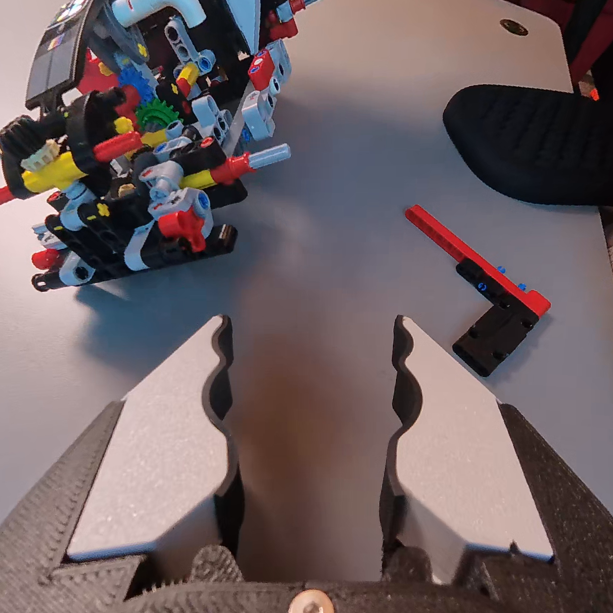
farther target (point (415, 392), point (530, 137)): Point (530, 137).
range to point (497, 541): 57 mm.
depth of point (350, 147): 288 mm.
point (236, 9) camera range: 204 mm.
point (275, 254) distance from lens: 216 mm.
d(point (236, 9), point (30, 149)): 127 mm.
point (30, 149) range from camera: 134 mm.
